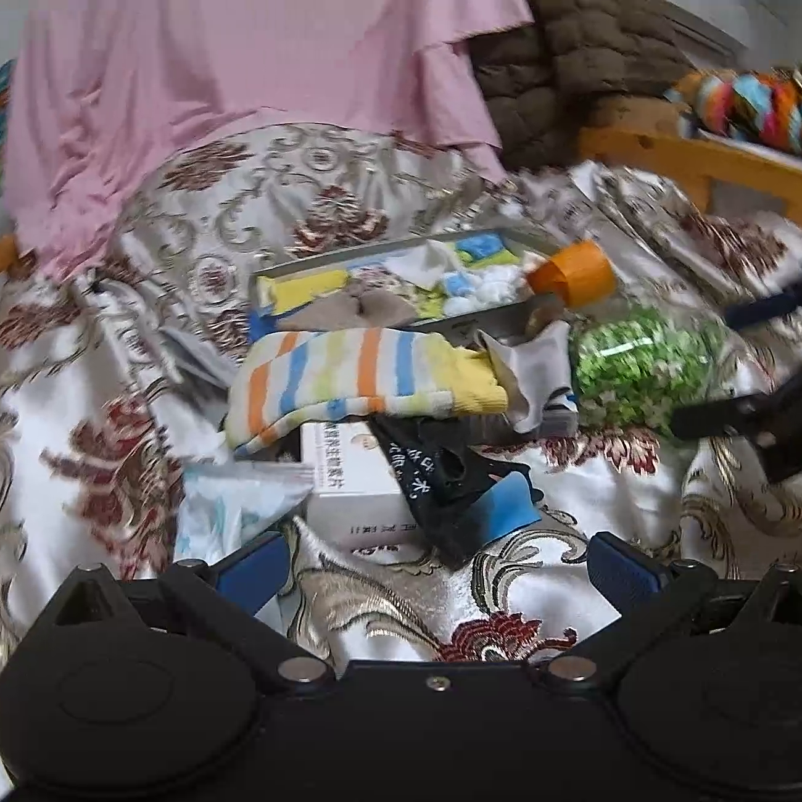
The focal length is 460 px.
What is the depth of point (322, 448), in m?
0.229
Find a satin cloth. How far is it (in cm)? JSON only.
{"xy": [68, 427], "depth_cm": 22.5}
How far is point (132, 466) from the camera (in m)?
0.224
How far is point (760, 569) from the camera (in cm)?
18.3
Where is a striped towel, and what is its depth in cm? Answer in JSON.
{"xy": [294, 377], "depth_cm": 26.6}
